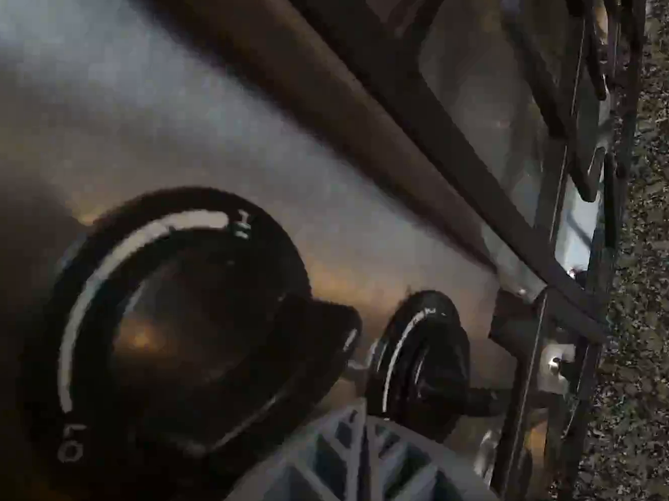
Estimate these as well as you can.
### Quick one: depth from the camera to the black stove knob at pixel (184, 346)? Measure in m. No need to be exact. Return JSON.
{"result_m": 0.09}

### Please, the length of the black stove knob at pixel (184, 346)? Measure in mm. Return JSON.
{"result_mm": 65}

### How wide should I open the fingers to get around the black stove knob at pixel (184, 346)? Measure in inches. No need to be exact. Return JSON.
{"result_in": 2}

